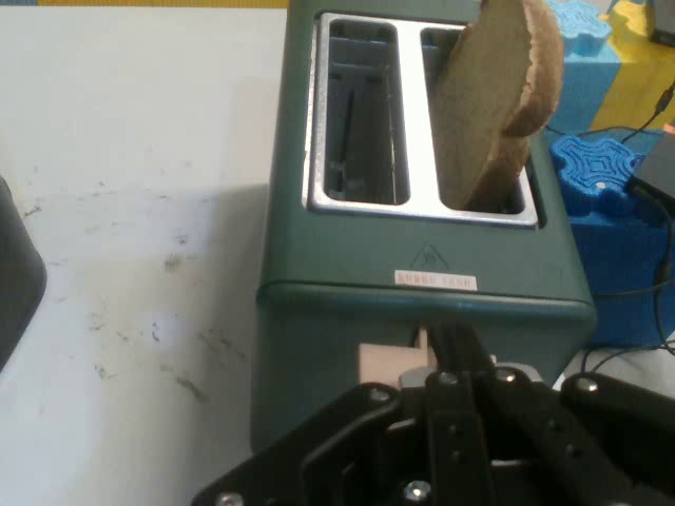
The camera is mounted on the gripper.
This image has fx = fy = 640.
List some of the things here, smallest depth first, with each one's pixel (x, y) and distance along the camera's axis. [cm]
1. green toaster: [362, 245]; 23.6 cm
2. bread slice: [500, 83]; 26.7 cm
3. black plastic object: [22, 270]; 36.6 cm
4. blue plastic block: [620, 237]; 84.3 cm
5. blue plastic block: [591, 65]; 105.9 cm
6. yellow block: [647, 69]; 107.8 cm

